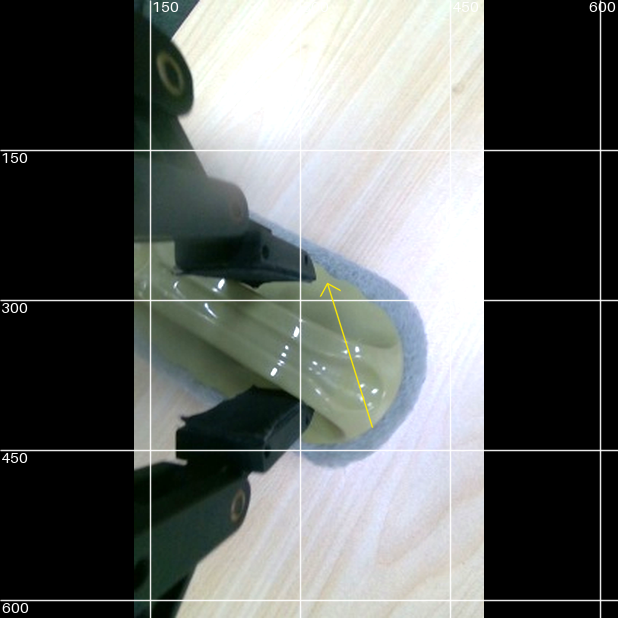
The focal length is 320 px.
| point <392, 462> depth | 0.140 metres |
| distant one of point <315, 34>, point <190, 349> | point <315, 34> |
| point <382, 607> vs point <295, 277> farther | point <382, 607> |
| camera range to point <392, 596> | 0.134 metres |
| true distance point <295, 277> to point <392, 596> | 0.143 metres |
